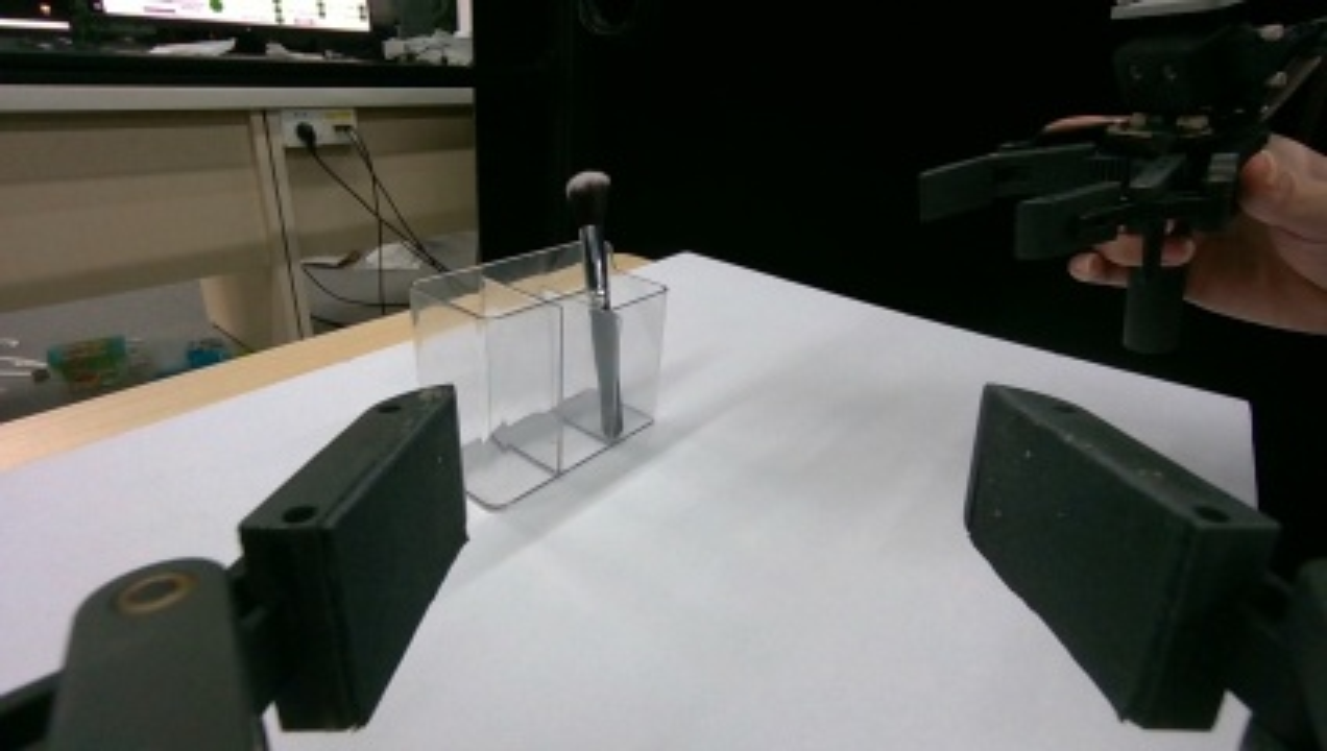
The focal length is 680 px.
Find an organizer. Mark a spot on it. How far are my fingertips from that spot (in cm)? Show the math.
Where the fingertips would meet: pixel (721, 420), depth: about 11.4 cm
Organizer: pixel (508, 320), depth: about 28.8 cm
Ahead = object depth - fingertip depth = 28.8 - 11.4 = 17.4 cm
Right of the fingertips: about -7.5 cm
Down from the fingertips: about -3.1 cm
Distance = sqrt(ahead^2 + right^2 + down^2) = sqrt(17.4^2 + (-7.5)^2 + (-3.1)^2) = 19.2 cm
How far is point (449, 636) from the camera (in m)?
0.257
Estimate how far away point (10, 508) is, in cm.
29.6
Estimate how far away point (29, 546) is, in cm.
27.7
